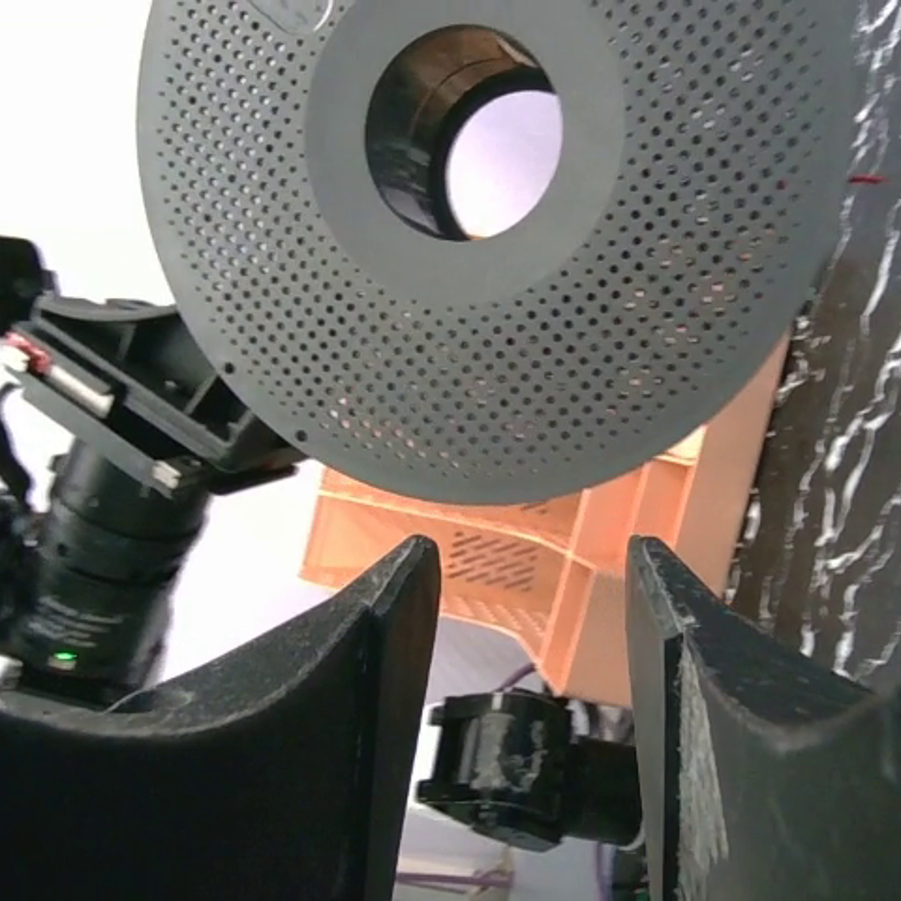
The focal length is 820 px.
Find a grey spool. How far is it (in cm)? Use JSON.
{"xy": [483, 370], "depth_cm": 21.7}
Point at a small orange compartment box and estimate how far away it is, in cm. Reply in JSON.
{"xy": [500, 573], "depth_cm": 79.1}
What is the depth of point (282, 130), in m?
0.218
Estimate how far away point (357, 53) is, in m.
0.211
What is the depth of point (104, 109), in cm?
71.6
